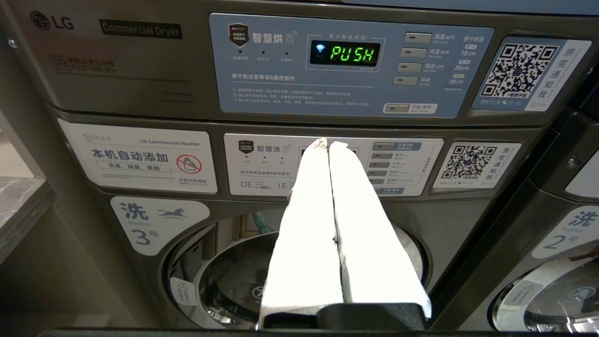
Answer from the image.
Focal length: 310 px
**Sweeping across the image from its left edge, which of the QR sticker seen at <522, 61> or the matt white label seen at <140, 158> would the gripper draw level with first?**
the matt white label

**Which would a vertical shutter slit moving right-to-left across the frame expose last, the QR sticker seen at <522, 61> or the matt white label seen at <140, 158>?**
the matt white label

